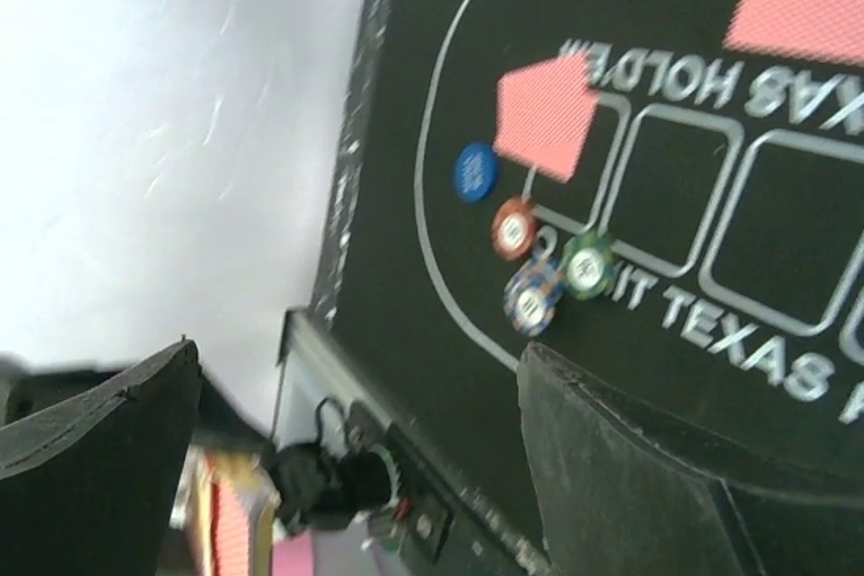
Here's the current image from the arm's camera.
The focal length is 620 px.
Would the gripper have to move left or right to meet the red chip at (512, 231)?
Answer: The red chip at (512, 231)? right.
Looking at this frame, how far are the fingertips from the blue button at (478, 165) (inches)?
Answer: Distance is 16.3 in.
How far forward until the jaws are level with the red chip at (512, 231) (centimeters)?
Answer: 25.8 cm ahead.
